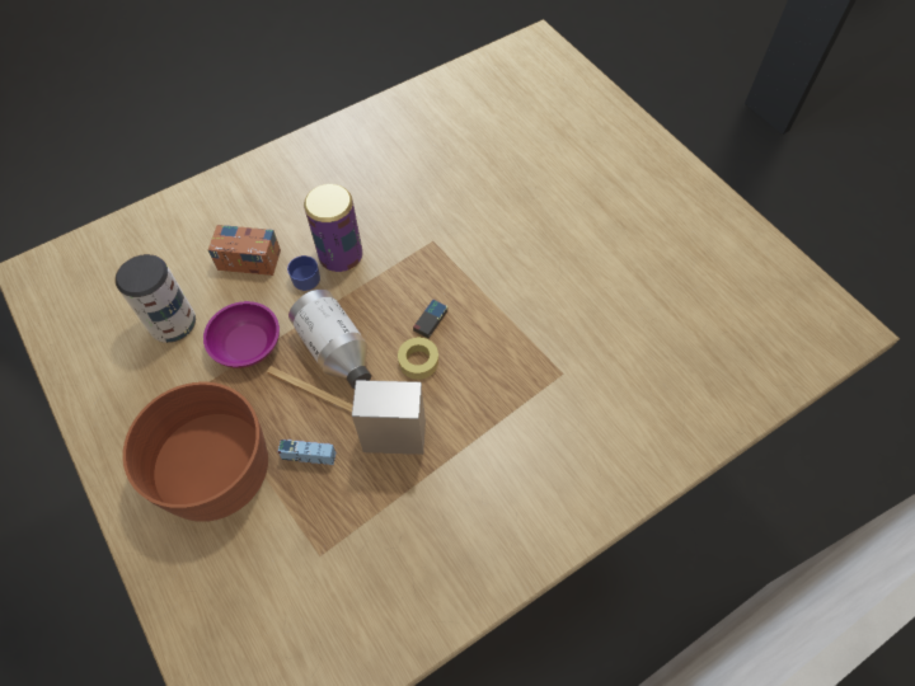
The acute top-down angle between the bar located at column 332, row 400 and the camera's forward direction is 62 deg.
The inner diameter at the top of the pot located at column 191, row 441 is 150 mm.
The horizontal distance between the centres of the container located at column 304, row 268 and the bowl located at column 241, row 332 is 130 mm.
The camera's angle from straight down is 30 deg.
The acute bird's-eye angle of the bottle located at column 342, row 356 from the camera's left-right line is 56 deg.
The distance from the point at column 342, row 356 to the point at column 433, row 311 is 156 mm.
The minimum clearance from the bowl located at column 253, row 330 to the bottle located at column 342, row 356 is 15 mm.
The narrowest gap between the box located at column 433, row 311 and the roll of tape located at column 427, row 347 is 11 mm.
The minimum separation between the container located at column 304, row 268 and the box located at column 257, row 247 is 27 mm.
